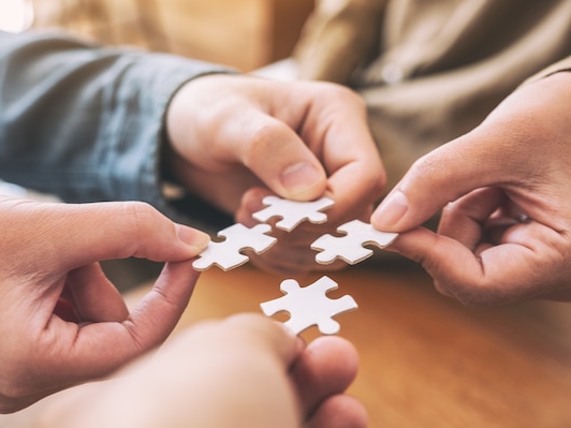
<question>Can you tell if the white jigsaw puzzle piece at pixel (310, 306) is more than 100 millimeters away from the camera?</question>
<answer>yes</answer>
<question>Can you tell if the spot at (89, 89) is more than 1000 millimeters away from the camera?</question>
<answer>no</answer>
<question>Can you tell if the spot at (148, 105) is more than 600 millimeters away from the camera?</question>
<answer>no</answer>
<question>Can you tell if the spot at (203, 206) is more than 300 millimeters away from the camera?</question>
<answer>yes</answer>
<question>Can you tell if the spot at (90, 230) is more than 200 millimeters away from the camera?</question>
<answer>yes</answer>
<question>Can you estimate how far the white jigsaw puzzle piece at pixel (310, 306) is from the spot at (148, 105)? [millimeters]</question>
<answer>~156 millimeters</answer>
